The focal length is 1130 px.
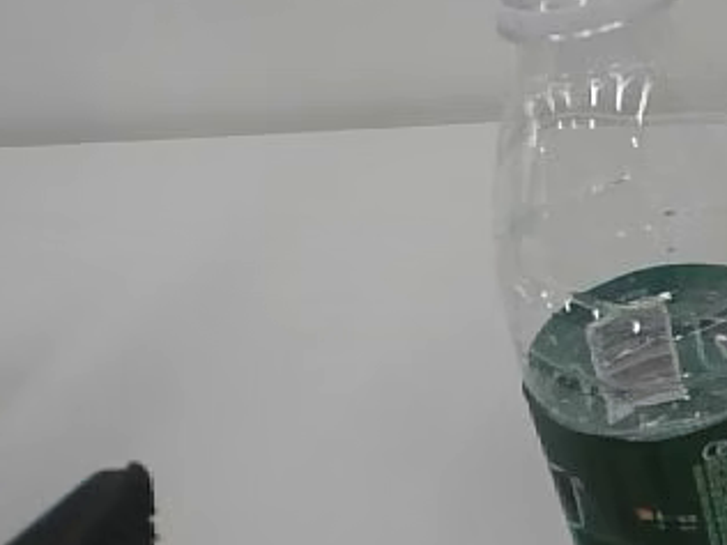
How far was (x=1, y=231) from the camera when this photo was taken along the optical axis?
545 mm

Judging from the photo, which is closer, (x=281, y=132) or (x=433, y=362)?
(x=433, y=362)

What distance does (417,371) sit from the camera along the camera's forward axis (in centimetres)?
37.3

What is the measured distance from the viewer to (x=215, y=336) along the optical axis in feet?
1.388

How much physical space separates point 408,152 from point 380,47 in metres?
0.052

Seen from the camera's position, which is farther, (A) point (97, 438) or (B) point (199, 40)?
(B) point (199, 40)

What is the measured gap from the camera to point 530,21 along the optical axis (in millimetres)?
176

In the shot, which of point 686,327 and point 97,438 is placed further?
point 97,438

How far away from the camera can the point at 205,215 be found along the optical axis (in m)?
0.509

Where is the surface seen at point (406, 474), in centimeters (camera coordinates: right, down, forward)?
(1.3, 6.0, 33.4)

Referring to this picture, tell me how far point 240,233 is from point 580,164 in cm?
31.0

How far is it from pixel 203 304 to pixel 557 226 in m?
0.269

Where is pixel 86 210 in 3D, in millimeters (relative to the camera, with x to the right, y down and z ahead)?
(-129, -29, 543)

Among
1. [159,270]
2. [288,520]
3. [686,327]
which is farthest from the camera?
[159,270]

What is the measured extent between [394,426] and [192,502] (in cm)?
6.5

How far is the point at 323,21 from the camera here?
1.704ft

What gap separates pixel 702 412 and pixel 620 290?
0.026 m

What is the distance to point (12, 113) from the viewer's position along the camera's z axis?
2.022ft

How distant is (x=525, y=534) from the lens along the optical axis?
0.301m

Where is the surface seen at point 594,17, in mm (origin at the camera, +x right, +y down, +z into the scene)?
(36, -40, 172)

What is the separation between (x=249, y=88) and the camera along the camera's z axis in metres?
0.557

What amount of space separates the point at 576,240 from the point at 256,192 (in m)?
0.333

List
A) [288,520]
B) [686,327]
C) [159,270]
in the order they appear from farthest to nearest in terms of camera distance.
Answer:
[159,270] > [288,520] > [686,327]
